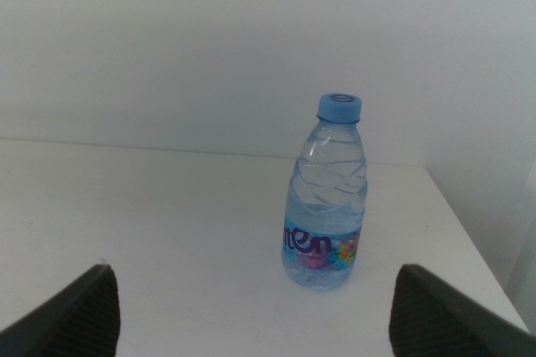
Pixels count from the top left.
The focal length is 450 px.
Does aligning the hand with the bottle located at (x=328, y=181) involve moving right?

Yes

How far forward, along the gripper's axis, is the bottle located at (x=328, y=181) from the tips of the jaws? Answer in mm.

224

